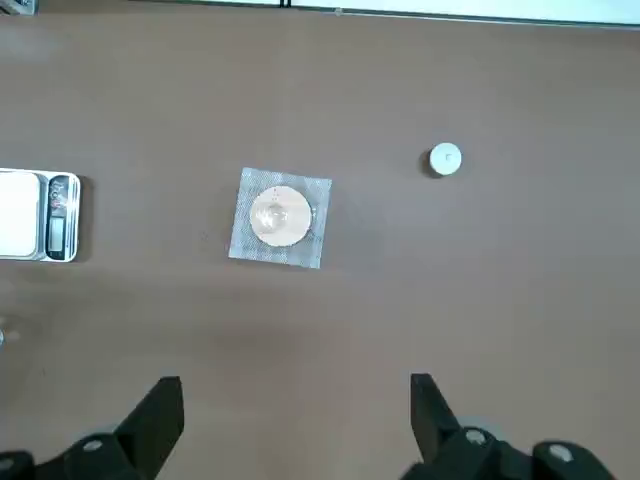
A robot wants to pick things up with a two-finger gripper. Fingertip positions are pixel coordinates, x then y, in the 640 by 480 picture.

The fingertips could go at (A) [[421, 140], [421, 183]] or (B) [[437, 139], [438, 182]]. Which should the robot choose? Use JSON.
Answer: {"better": "B", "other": "slips"}

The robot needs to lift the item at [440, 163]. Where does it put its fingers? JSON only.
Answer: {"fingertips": [[430, 143], [452, 178]]}

